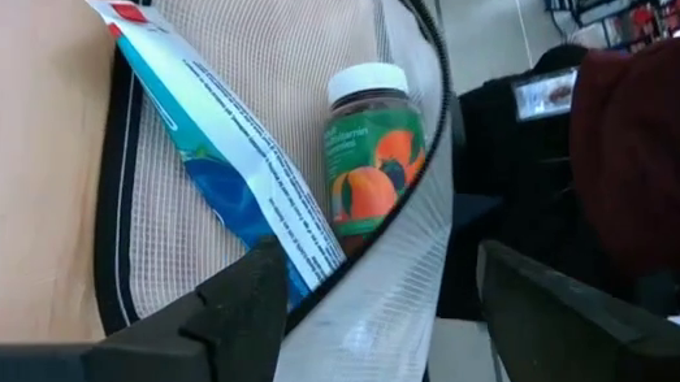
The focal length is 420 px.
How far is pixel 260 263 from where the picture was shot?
3.51 inches

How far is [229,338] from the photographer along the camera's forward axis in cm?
6.5

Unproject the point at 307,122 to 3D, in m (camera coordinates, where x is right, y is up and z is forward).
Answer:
(-0.021, 0.043, 0.268)

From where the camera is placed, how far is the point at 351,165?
9.56 inches

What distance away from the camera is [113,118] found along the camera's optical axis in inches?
7.06

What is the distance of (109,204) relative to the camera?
171mm

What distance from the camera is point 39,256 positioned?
0.494 feet

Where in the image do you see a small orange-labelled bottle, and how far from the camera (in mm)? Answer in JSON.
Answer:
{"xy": [369, 157], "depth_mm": 241}

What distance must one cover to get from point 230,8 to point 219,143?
97mm

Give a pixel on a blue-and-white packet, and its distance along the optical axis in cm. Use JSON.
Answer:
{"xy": [232, 191], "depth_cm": 20.2}

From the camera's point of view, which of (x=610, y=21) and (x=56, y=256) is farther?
(x=610, y=21)

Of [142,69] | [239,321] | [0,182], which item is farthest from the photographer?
[142,69]

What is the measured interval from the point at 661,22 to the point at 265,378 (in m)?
4.766

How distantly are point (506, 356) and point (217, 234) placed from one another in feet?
0.490

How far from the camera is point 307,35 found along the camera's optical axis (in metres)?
0.286

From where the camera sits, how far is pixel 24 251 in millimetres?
147

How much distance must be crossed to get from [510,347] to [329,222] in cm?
17.9

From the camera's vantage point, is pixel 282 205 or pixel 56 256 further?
pixel 282 205

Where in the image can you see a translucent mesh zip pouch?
(251,99)

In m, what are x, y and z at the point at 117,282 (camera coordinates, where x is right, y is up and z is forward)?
(-0.088, -0.036, 0.167)
